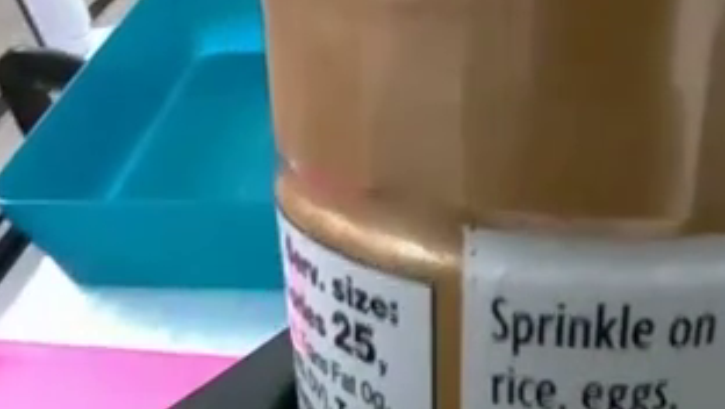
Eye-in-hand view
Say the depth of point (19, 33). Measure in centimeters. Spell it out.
Two hundred seventy-seven centimetres.
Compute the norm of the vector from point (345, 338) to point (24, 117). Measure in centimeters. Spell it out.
Fifty-seven centimetres.
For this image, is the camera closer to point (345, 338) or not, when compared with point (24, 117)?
Yes.
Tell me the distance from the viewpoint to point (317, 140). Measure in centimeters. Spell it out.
Six centimetres.
